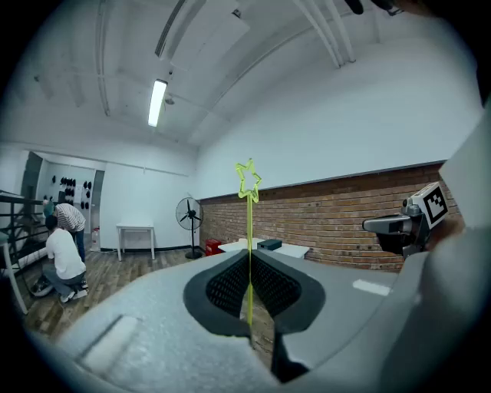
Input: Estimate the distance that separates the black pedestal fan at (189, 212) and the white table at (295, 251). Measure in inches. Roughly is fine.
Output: Around 96 inches, point to point.
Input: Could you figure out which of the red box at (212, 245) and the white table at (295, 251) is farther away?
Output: The farther one is the red box.
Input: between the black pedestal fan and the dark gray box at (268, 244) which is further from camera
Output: The black pedestal fan is the more distant one.
